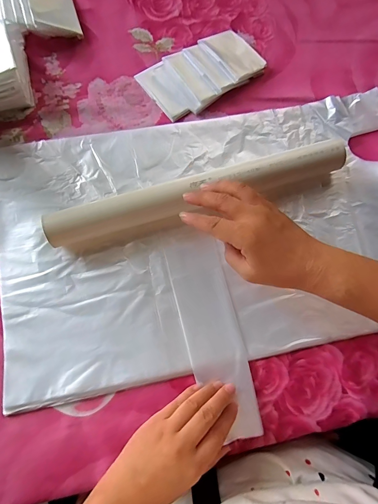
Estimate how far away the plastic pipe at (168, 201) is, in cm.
34.4
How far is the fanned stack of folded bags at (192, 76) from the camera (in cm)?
41.0
